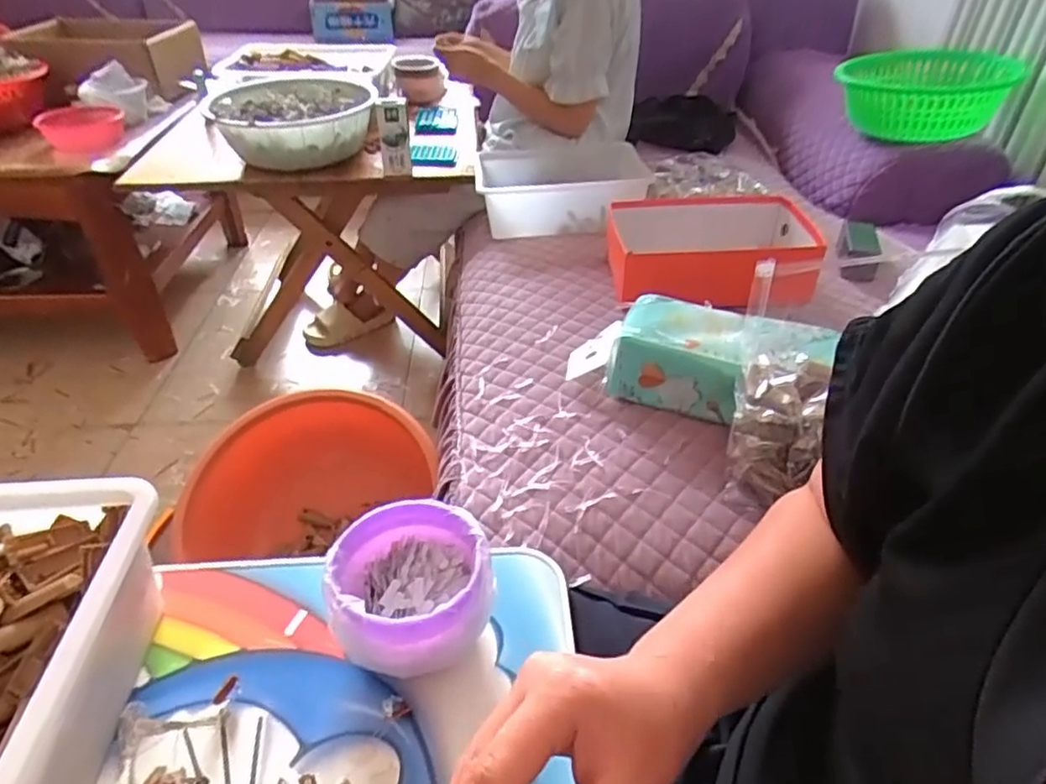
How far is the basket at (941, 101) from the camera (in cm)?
135.9
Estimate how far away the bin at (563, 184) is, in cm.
128.4
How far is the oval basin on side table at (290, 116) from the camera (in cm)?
129.6
